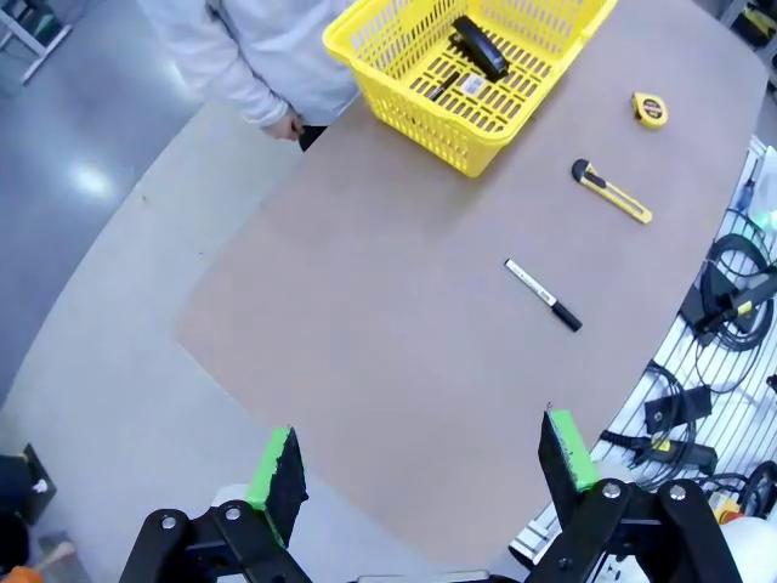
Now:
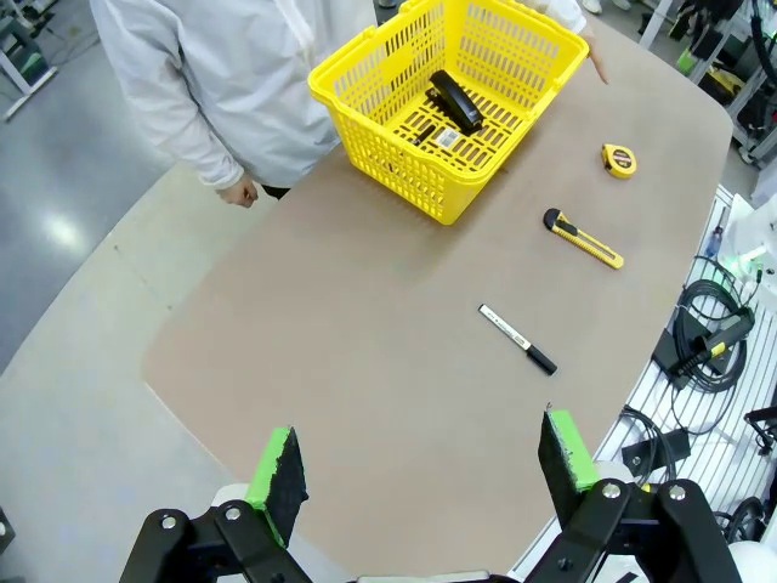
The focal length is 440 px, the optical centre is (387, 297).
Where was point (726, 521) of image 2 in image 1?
[742, 483]
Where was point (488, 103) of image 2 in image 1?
[514, 48]
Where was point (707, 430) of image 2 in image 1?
[729, 389]
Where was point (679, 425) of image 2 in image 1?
[702, 383]
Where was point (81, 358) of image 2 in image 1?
[116, 308]
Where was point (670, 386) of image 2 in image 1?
[695, 342]
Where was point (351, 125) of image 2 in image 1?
[369, 81]
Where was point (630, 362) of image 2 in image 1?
[653, 325]
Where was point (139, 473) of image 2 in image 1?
[177, 416]
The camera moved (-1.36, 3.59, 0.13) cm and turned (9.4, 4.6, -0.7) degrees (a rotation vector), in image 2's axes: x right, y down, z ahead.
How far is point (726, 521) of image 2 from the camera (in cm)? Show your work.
Same point in image 1: (742, 483)
Lens distortion: too large to triangulate
Depth ~ 59.3 cm
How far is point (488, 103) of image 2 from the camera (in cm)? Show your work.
Same point in image 1: (514, 48)
Lens distortion: too large to triangulate
Depth ~ 70.9 cm
